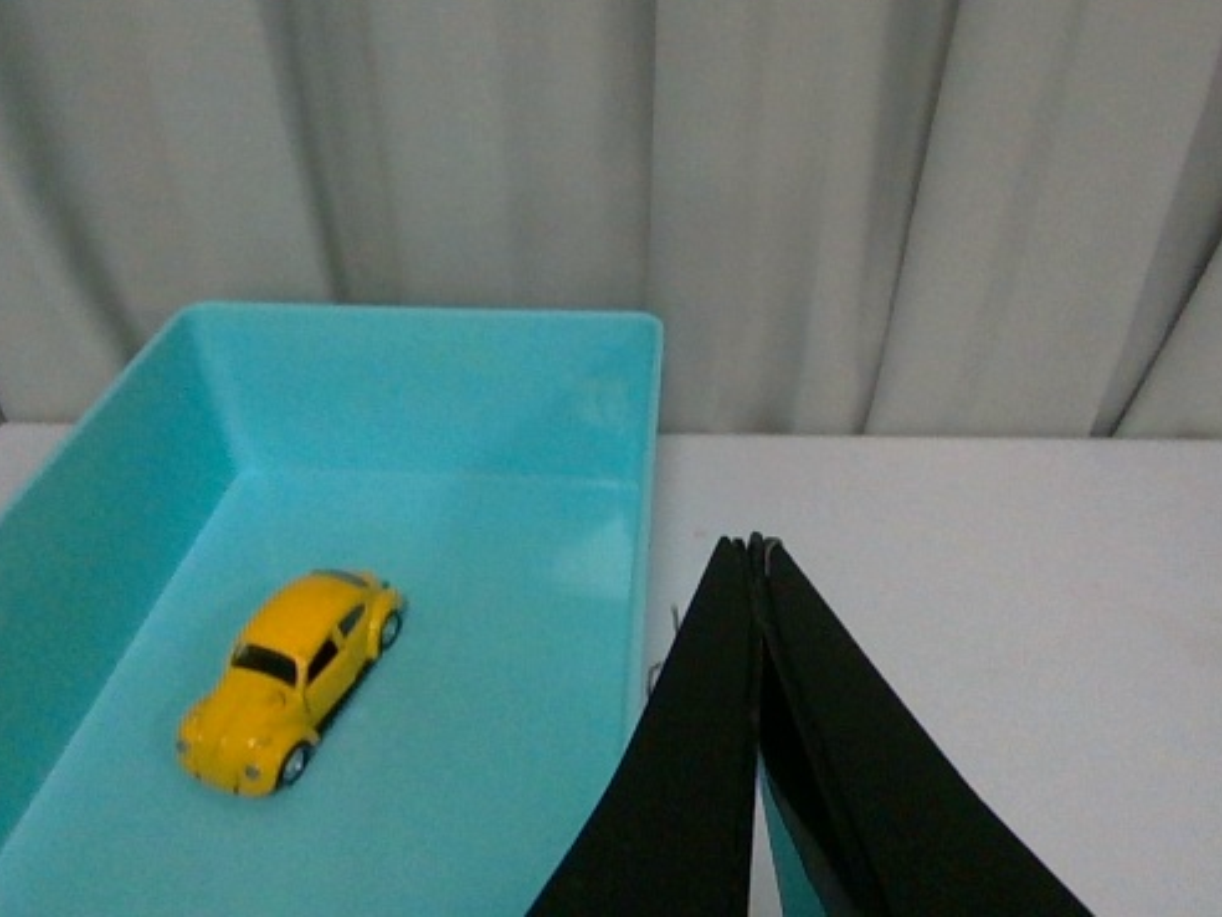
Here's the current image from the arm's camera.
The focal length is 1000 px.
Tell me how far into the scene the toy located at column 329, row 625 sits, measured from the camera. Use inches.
around 15.7 in
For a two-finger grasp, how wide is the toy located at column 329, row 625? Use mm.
around 47 mm
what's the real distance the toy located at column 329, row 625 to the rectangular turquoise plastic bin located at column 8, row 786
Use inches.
around 4.9 in
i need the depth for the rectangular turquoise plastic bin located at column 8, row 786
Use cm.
around 36.3 cm
